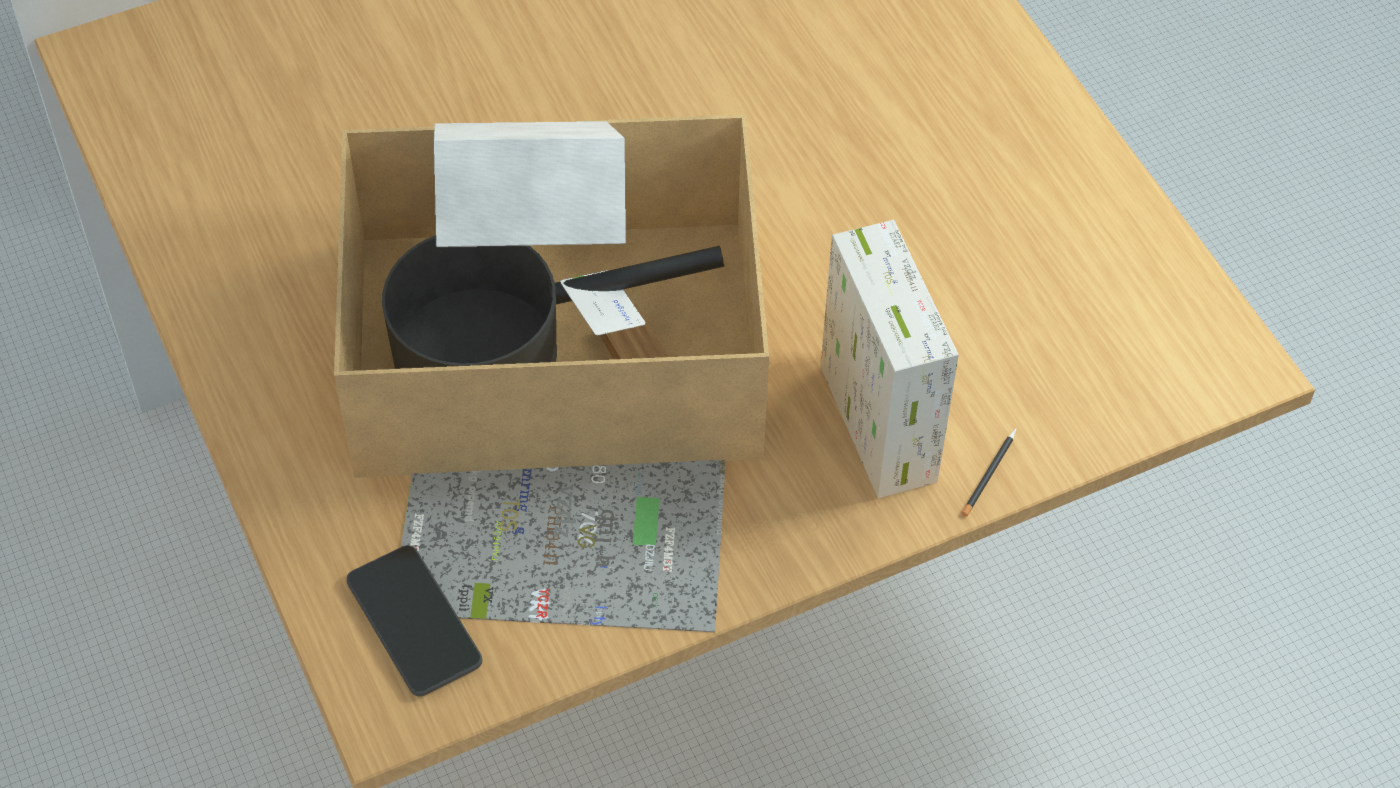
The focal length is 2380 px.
Q: From where this photo was taken, how far away is the box @ [529, 184], in meters? Roughly is fine. Format: JSON
A: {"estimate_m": 2.1}
Q: Can you measure the box @ [529, 184] to the spot at pixel [396, 441], in meters? Roughly is fine. Format: JSON
A: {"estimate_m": 0.3}
Q: The pot @ [496, 301] from the pen @ [988, 474], distance, in meters? Roughly is fine. Format: JSON
A: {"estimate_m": 0.5}
Q: Straight-line distance, the spot at pixel [1169, 36] to the spot at pixel [785, 178], in meters? Roughly is fine. Format: JSON
A: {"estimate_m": 1.3}
Q: How much farther than the spot at pixel [396, 386] is the spot at pixel [981, 125] from the camera, in meters? Roughly is fine. Format: JSON
A: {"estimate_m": 0.4}
